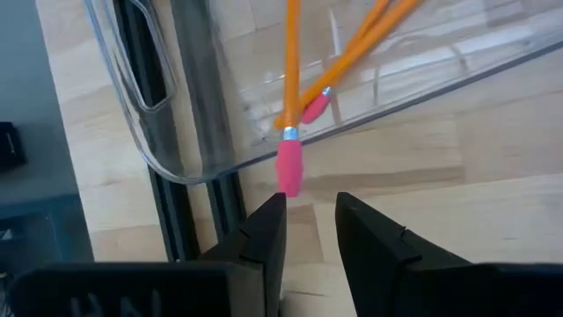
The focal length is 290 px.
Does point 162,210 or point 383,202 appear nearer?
point 383,202

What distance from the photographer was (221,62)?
0.782 ft

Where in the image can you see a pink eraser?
[288,167]

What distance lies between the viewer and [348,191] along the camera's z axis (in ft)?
0.702

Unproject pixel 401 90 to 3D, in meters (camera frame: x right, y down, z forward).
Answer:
(0.081, -0.049, 0.196)

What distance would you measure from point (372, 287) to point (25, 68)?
2.091 metres

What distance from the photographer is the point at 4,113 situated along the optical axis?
1613 millimetres

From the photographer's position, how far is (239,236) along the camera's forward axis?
0.232 feet

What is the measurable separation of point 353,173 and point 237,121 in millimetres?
103

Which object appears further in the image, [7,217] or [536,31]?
[7,217]

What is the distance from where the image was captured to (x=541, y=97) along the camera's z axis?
0.559 feet

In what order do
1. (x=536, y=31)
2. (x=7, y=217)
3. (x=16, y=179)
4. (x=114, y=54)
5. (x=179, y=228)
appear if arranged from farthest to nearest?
(x=16, y=179) > (x=7, y=217) > (x=114, y=54) > (x=179, y=228) > (x=536, y=31)

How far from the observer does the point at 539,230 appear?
177mm

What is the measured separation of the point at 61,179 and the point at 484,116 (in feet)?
6.181

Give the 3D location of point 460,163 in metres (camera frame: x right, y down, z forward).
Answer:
(0.117, 0.001, 0.188)

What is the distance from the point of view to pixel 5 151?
1.585 m

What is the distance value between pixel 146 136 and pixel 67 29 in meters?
0.161

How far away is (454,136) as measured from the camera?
0.616ft
